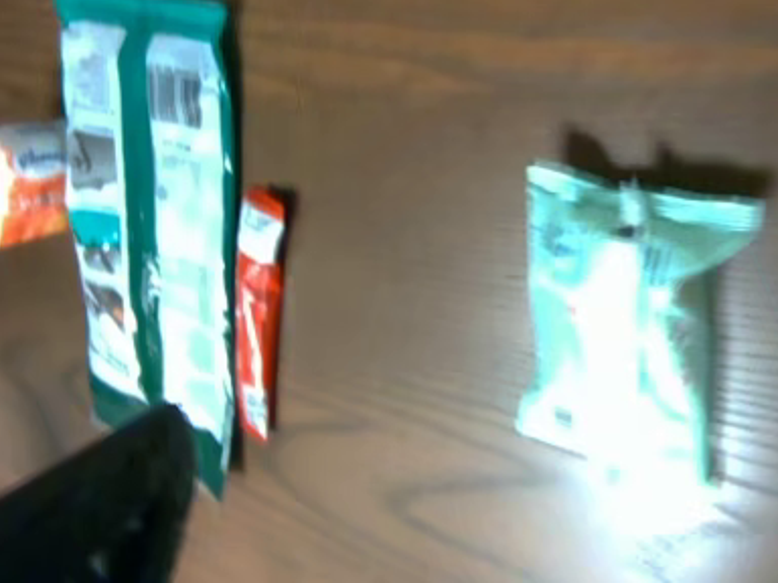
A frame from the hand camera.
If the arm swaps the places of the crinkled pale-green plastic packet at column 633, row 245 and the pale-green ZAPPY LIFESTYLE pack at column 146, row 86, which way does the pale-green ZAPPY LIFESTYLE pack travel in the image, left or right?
Right.
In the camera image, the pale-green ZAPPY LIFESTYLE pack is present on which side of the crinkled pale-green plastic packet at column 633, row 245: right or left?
Left.
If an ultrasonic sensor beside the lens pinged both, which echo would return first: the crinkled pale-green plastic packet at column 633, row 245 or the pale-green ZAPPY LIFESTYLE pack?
The crinkled pale-green plastic packet.
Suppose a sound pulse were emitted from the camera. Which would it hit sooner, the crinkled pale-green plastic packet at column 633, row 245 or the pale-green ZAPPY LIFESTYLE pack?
The crinkled pale-green plastic packet.
